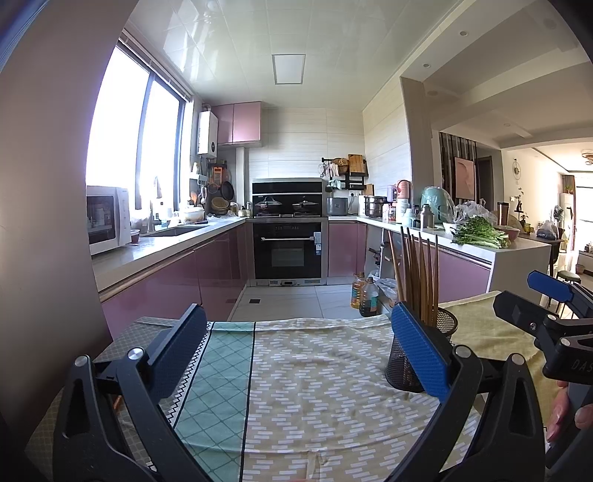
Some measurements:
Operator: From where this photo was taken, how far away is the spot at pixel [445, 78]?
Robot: 159.8 cm.
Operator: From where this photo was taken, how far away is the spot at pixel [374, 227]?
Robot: 207.0 cm.
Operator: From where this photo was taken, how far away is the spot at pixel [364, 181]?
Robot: 291.7 cm.
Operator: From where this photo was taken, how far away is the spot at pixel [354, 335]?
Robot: 37.7 cm.
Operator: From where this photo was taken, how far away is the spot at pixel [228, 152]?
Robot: 277.7 cm.
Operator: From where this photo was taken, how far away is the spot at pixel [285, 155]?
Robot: 287.1 cm.
